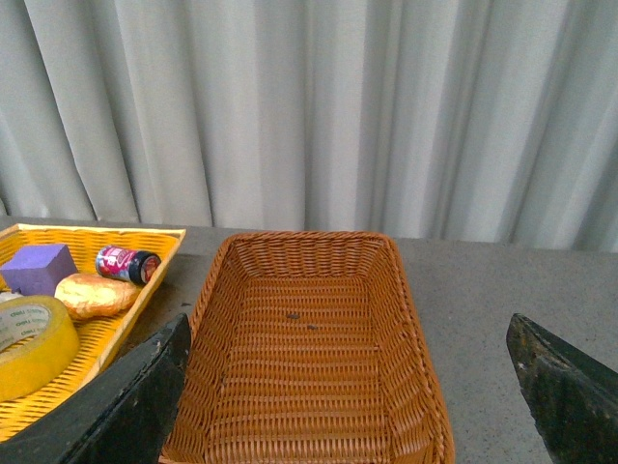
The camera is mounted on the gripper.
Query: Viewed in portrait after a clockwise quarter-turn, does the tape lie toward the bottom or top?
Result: Top
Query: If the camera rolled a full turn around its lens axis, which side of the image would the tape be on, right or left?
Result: Left
